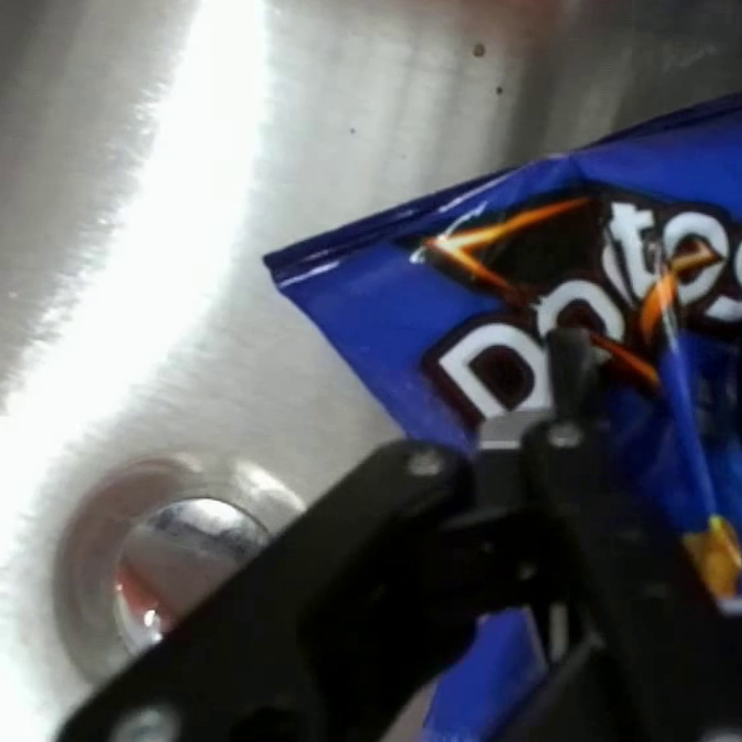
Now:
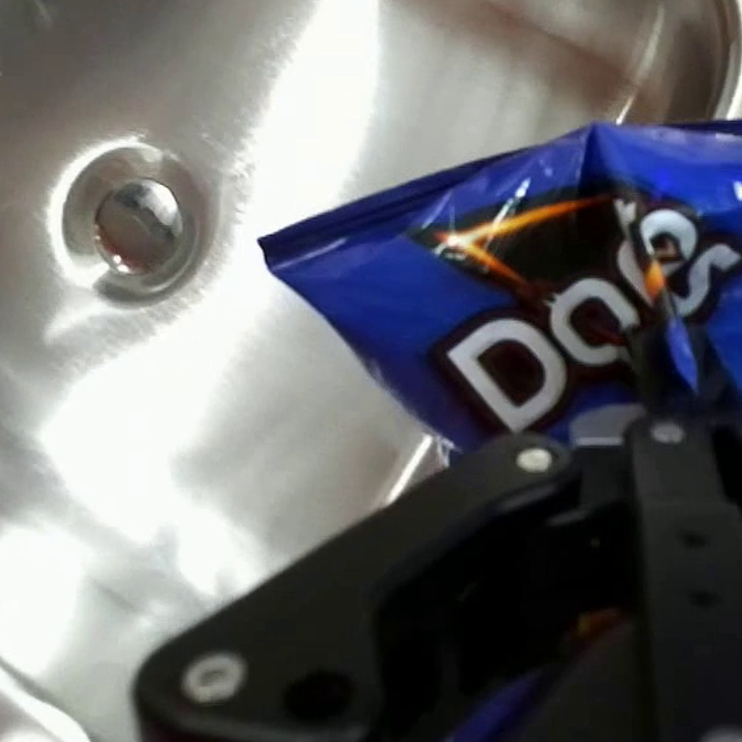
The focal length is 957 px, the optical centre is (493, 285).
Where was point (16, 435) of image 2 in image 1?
out of view
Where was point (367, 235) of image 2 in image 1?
moved
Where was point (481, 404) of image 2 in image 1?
moved
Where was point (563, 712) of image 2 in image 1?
on the gripper
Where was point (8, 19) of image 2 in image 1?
out of view
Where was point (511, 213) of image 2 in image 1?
moved
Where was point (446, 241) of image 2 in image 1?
moved
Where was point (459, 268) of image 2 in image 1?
moved
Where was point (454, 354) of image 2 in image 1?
moved
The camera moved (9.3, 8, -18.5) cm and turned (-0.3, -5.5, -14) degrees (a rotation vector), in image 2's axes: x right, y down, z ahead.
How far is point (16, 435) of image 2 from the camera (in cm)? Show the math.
In image 1: out of view, so can't triangulate
Depth ~ 42.3 cm
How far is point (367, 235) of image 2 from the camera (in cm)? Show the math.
In image 1: it moved, so can't triangulate
Depth ~ 16.3 cm
